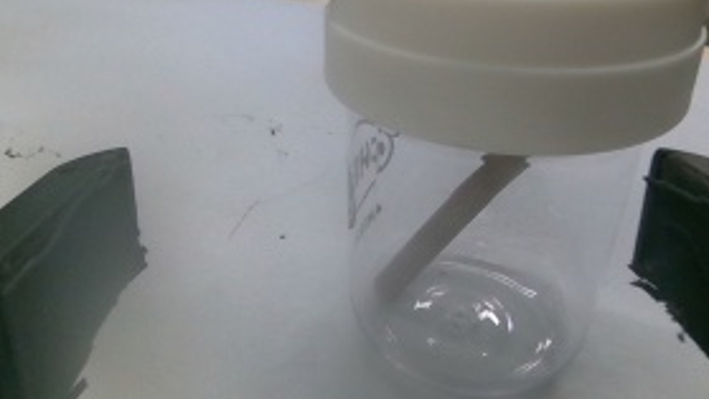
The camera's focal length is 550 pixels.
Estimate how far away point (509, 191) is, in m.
0.112
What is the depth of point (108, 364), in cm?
16.3
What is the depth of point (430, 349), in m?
0.150
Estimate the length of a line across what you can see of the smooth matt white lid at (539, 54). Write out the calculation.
Actual size ≈ 7.4 cm
Endpoints: (326, 58), (699, 52)
Apparent size = √((699 − 326)² + (58 − 52)²) = 373 px
